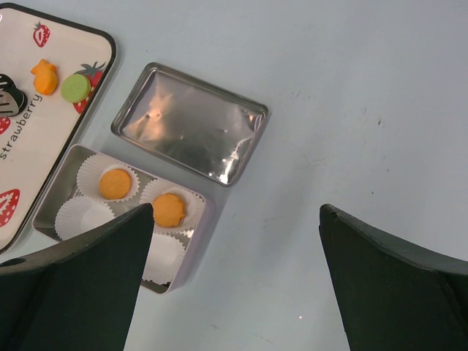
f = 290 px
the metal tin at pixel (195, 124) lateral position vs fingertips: left: 5.5 cm
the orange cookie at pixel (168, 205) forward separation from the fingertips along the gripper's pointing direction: 10.9 cm
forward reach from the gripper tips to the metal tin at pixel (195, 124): 21.5 cm
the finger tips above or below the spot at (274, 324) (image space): above
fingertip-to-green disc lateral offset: left: 23.4 cm
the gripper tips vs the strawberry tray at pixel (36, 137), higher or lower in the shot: lower
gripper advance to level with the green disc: 27.8 cm
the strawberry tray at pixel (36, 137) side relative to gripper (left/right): left
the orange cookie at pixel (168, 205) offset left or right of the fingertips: left: 8.1 cm
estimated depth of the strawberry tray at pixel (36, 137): 41.3 cm
